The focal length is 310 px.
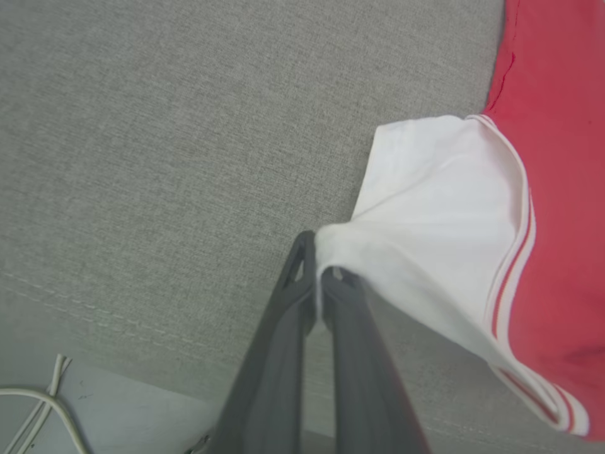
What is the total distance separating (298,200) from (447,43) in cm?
15.7

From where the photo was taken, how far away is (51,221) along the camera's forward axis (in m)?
0.143

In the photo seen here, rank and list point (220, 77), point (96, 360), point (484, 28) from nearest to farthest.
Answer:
point (96, 360), point (220, 77), point (484, 28)

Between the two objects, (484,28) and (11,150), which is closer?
(11,150)

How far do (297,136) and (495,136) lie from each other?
122mm

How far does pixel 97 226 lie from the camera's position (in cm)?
14.5

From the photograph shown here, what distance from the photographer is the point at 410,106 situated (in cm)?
17.6

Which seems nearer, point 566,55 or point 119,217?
point 119,217

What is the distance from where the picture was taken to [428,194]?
0.521 feet

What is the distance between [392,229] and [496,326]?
0.077m

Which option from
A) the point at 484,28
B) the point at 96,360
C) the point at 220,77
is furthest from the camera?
the point at 484,28

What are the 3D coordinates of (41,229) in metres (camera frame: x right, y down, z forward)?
(-0.114, 0.001, 0.143)

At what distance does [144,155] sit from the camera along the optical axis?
0.152 metres

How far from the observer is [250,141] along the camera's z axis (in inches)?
6.26

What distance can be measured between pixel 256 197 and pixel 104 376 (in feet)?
0.336

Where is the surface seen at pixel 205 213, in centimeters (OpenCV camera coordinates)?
(-4.5, -0.7, 15.0)

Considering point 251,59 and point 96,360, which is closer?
point 96,360

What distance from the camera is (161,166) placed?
15.2 centimetres

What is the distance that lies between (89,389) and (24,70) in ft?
0.514

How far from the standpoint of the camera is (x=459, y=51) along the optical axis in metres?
0.197

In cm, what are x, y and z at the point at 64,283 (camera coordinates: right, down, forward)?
(-10.2, 2.4, 14.1)

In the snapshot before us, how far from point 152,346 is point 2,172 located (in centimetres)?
10.4

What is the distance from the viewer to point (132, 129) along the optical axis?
0.154 m
